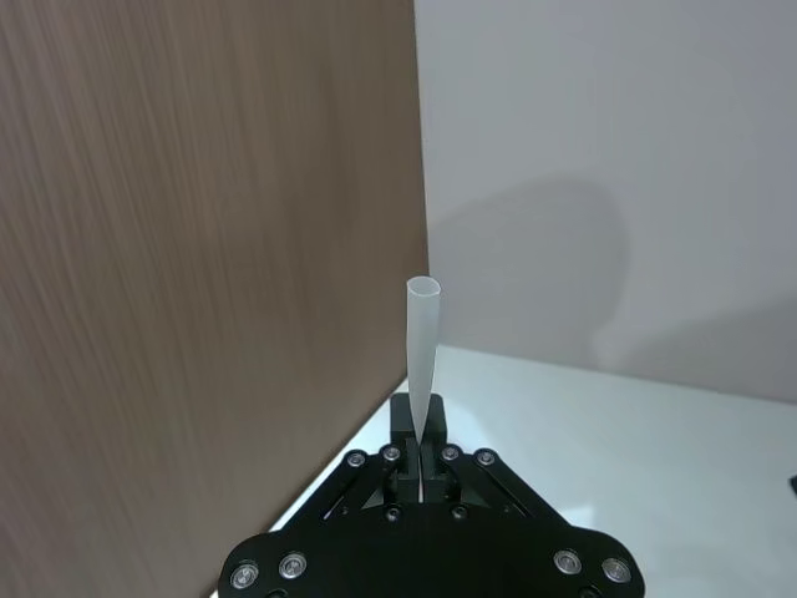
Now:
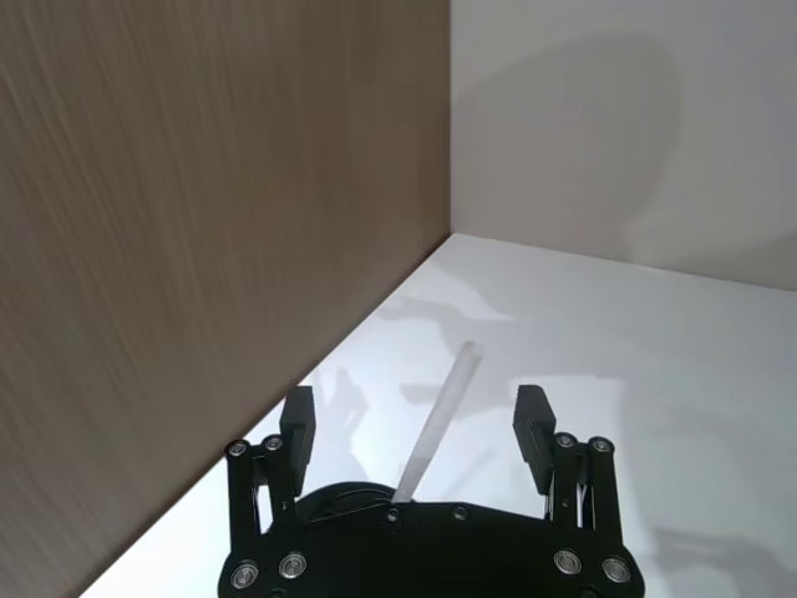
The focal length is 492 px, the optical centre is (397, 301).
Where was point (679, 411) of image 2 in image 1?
[651, 528]
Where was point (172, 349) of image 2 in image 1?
[166, 493]
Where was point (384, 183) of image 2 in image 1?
[366, 311]
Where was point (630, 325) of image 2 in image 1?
[604, 436]
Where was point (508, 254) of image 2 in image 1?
[488, 364]
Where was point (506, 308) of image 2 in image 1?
[486, 421]
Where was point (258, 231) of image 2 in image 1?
[249, 373]
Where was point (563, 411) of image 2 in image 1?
hidden
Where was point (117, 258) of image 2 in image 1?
[121, 418]
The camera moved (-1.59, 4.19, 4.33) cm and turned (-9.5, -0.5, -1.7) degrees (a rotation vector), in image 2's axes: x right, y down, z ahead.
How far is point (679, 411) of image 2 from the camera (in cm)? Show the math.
Match in image 1: (651, 528)
Lens distortion: small
Without the rotation = (651, 528) rotated by (9.5, 0.5, 1.7) degrees = (636, 443)
Disparity in x = 636 - 679 = -43 px
Pixels from centre = 636 - 397 = 239 px
Depth = (focal length × move right - pixels from centre × move ahead) / disparity = (492 × (-1.59) - 239 × 4.33) / (-43) = (-782.28 - 1034.87) / (-43) = -1817.15 / (-43) = 42.3 cm
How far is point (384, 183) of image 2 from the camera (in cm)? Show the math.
Match in image 1: (366, 311)
Lens distortion: small
Without the rotation = (366, 311) rotated by (9.5, 0.5, 1.7) degrees = (371, 228)
Disparity in y = 228 - 183 = 45 px
Pixels from centre = 228 - 301 = -73 px
Depth = (focal length × move down - pixels from centre × move ahead) / disparity = (492 × 4.19 - (-73) × 4.33) / 45 = (2061.48 - (-316.09)) / 45 = 2377.57 / 45 = 52.8 cm
